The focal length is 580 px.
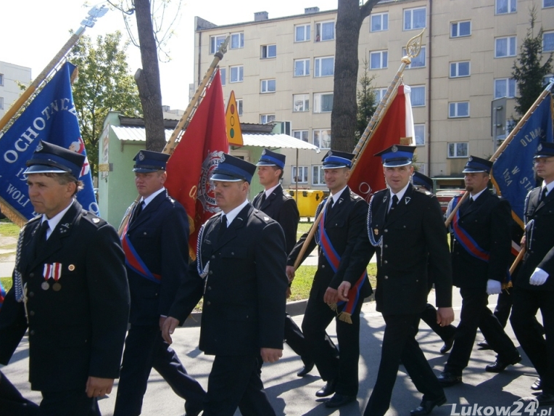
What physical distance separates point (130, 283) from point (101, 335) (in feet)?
4.32

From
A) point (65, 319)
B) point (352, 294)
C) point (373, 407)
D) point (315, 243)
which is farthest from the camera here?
point (315, 243)

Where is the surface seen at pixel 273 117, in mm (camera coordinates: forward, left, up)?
(41184, 282, 6382)

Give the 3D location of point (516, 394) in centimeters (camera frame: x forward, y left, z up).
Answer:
(511, -211, -164)

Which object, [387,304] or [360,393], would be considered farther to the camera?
[360,393]

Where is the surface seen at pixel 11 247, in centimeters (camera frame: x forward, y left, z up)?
(1558, 715, -105)

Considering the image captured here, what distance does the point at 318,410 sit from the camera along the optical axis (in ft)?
15.6

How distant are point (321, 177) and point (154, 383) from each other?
35058 millimetres

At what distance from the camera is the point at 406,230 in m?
4.35

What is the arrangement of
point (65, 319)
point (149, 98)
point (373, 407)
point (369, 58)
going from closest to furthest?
point (65, 319) < point (373, 407) < point (149, 98) < point (369, 58)

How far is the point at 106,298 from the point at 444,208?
83.9 ft

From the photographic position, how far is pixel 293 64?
40.1 m

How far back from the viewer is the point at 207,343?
11.2 feet

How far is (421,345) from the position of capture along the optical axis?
6.81 metres

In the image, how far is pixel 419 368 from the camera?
454cm

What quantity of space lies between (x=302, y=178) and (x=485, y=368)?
114 ft

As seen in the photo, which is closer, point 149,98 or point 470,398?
point 470,398

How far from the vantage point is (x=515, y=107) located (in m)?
32.2

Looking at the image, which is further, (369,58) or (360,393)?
(369,58)

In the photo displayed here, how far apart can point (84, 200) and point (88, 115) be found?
2829cm

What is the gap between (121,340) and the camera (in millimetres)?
2943

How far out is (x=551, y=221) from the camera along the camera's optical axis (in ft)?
16.7

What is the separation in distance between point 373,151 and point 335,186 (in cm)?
177
